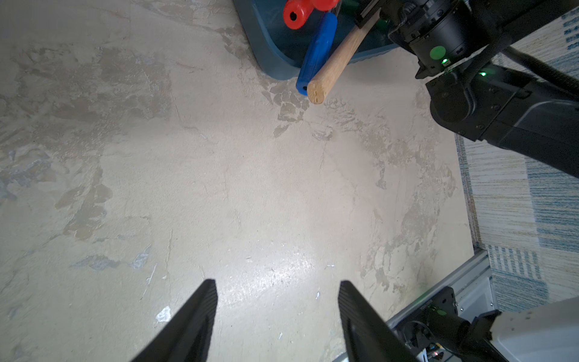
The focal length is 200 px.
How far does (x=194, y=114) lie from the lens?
0.892 ft

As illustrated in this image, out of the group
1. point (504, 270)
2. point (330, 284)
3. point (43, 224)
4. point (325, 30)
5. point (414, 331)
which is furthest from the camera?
point (504, 270)

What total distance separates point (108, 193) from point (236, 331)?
0.749 ft

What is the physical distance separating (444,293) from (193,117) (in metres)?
0.618

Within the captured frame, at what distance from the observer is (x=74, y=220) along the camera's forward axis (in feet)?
0.704

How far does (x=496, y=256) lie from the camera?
21.97 inches

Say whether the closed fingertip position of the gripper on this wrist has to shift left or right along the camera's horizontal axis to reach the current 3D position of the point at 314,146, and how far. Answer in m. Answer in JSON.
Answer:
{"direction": "right", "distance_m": 0.057}

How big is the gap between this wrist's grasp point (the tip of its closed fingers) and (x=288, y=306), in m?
0.252

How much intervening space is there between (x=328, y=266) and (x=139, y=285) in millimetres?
268

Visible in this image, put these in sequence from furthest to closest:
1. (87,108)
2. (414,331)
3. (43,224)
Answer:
(414,331), (87,108), (43,224)

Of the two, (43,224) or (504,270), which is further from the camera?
(504,270)

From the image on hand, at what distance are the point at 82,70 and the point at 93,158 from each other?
9.4 cm

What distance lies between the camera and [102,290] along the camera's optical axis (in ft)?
0.722

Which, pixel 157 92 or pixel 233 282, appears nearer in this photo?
pixel 157 92

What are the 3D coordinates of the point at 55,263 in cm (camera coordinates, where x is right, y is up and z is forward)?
(-23.1, -8.4, 20.6)

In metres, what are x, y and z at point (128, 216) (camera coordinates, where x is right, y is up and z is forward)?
(-0.176, -0.044, 0.234)

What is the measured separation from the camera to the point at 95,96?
0.229 m

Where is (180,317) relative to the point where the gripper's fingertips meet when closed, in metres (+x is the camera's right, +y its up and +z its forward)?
(-0.034, 0.005, -0.027)

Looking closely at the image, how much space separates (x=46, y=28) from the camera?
0.216m

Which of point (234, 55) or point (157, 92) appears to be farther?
point (234, 55)

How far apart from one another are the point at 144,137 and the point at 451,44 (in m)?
0.370

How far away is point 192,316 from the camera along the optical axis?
68 millimetres

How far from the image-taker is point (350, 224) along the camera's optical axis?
36.9 centimetres

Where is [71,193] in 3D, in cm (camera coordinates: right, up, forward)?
(-22.3, -1.8, 21.5)

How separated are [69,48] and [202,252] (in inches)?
10.42

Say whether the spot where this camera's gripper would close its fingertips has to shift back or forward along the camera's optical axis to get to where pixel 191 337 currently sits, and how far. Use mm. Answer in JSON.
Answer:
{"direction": "back", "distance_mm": 32}

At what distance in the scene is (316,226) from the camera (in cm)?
33.8
